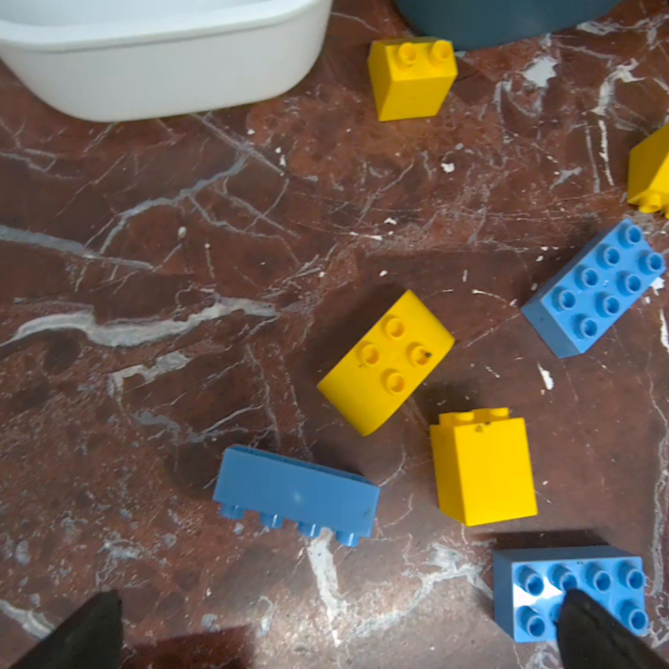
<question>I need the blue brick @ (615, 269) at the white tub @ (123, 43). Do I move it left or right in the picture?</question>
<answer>Left.</answer>
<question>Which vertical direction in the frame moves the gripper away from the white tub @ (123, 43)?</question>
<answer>Down.</answer>
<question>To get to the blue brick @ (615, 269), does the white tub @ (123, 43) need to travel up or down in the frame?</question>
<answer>Down.</answer>
